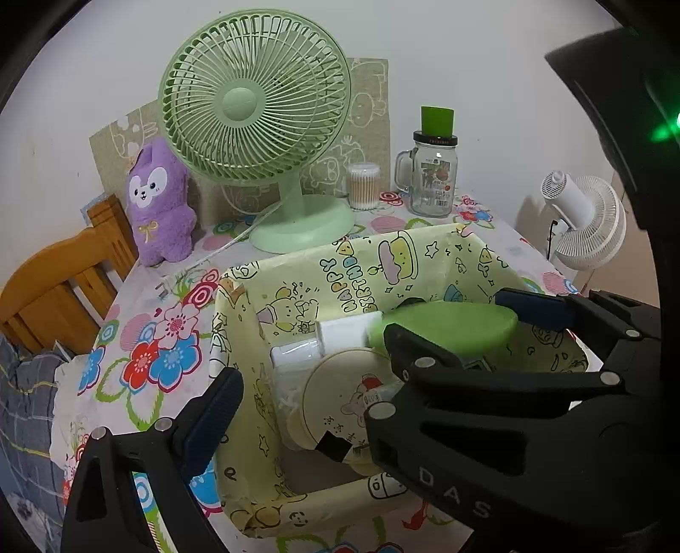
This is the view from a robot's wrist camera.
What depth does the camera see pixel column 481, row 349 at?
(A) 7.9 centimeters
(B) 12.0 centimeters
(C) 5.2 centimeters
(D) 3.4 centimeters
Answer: (B) 12.0 centimeters
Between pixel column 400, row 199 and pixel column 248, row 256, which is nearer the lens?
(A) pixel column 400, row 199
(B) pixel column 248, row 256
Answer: (B) pixel column 248, row 256
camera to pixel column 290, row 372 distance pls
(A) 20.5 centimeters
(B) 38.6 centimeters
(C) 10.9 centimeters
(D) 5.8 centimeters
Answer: (A) 20.5 centimeters
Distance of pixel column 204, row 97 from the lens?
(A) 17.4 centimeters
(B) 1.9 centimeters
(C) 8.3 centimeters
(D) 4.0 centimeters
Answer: (A) 17.4 centimeters
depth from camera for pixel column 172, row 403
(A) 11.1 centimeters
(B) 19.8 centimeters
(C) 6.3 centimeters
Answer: (B) 19.8 centimeters
